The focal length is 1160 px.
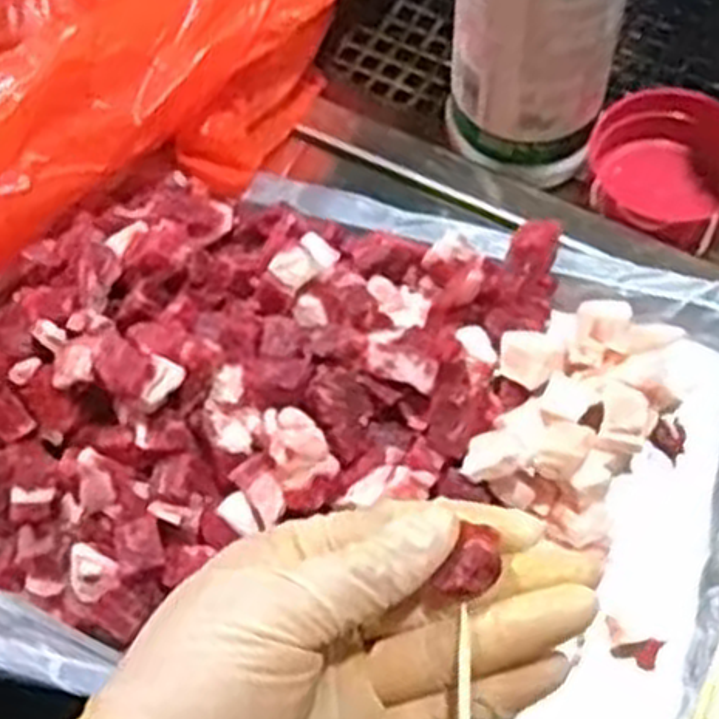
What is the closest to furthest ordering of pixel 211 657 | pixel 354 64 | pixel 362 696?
pixel 211 657, pixel 362 696, pixel 354 64

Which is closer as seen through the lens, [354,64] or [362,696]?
[362,696]

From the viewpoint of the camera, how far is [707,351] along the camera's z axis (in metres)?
0.420

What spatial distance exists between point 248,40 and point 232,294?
4.09 inches

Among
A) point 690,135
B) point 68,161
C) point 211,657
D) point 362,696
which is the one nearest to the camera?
point 211,657

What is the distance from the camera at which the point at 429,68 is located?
52.4 cm

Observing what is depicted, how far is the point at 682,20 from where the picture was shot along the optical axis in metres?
0.689

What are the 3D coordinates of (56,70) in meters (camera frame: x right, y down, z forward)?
(-0.104, -0.099, 0.411)

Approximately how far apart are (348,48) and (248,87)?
9.0 cm

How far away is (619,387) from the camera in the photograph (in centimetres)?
39.5

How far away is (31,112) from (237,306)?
0.319ft

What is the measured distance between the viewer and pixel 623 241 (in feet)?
1.476

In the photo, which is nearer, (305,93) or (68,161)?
(68,161)

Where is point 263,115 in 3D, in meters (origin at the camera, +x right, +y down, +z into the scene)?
(-0.038, -0.098, 0.475)

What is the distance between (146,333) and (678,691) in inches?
8.25

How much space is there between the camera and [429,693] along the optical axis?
30.0 cm

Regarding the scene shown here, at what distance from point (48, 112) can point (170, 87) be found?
4.6 cm

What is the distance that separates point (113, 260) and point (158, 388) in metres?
0.058

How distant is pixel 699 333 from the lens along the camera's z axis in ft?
1.385

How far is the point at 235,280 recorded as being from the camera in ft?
1.332

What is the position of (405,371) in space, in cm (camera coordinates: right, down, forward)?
(1.6, 0.4, 38.6)

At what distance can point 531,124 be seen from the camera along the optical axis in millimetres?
453

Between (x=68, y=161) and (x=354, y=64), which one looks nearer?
(x=68, y=161)
